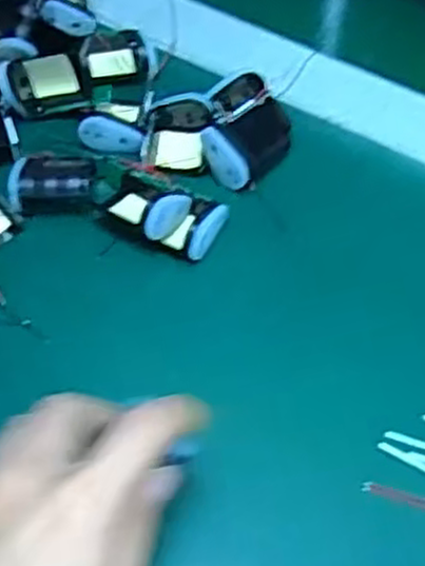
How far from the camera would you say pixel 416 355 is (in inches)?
15.49

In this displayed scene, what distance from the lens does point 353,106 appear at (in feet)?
1.561

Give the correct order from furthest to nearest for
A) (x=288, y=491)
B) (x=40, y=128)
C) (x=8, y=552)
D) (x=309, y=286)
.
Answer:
1. (x=40, y=128)
2. (x=309, y=286)
3. (x=288, y=491)
4. (x=8, y=552)

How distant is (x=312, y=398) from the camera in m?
0.381

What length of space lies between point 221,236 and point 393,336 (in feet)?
0.335

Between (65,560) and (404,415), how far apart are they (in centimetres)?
18.9

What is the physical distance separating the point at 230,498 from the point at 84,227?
0.166 m

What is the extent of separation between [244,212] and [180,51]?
13.6 centimetres

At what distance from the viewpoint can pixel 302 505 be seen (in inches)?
13.67

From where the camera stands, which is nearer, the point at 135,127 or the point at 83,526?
the point at 83,526

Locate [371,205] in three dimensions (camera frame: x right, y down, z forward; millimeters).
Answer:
(85, -41, 437)

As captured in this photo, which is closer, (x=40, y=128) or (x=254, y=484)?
(x=254, y=484)

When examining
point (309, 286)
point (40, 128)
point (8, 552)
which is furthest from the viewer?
point (40, 128)

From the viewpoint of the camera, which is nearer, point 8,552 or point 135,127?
point 8,552

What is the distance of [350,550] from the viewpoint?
338 mm

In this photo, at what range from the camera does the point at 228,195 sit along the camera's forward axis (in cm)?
44.4

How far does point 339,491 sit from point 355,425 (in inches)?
1.34

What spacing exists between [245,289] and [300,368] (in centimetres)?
5.1

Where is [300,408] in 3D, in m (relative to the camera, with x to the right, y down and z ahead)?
(0.041, 0.059, 0.379)

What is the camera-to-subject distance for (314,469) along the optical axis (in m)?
0.357

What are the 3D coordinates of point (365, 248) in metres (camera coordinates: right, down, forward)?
(0.079, -0.018, 0.423)

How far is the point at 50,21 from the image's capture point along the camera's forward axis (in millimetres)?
473

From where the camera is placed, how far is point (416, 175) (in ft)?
1.476
